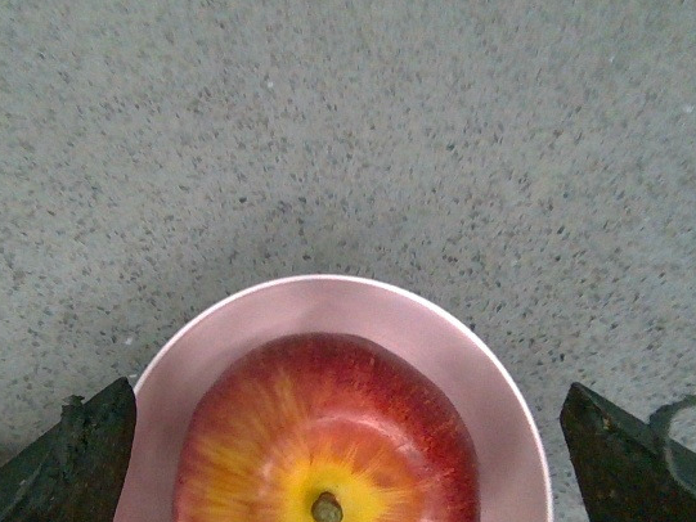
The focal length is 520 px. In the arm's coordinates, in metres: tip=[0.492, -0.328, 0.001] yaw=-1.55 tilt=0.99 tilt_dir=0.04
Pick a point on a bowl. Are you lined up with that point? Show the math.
Bowl: pixel (311, 304)
Spot straight below the gripper: (343, 411)
Error right in the image ≈ -0.006 m
Error up in the image ≈ 0.043 m
Image right, in the arm's axes = (cos(yaw), sin(yaw)) = (cos(-1.55), sin(-1.55)) = (0.021, -1.000)
Image up, in the arm's axes = (-sin(yaw), cos(yaw)) = (1.000, 0.021)
Move = error right * image right + error up * image up = -0.006 * (0.021, -1.000) + 0.043 * (1.000, 0.021) = (0.043, 0.007) m
New position = tip + move = (0.492, -0.328) + (0.043, 0.007) = (0.535, -0.321) m
Length of the move = sqrt(0.043^2 + 0.007^2) = 0.044 m
Lined up (within 0.02 m)? 0.044 >= 0.02, so no
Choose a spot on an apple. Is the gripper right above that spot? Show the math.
Apple: pixel (326, 491)
Spot straight below the gripper: (343, 411)
Error right in the image ≈ -0.003 m
Error up in the image ≈ -0.016 m
Image right, in the arm's axes = (cos(yaw), sin(yaw)) = (cos(-1.55), sin(-1.55)) = (0.021, -1.000)
Image up, in the arm's axes = (-sin(yaw), cos(yaw)) = (1.000, 0.021)
Move = error right * image right + error up * image up = -0.003 * (0.021, -1.000) + (-0.016) * (1.000, 0.021) = (-0.016, 0.003) m
New position = tip + move = (0.492, -0.328) + (-0.016, 0.003) = (0.476, -0.325) m
Length of the move = sqrt((-0.016)^2 + 0.003^2) = 0.016 m
Lined up (within 0.02 m)? 0.016 < 0.02, so yes
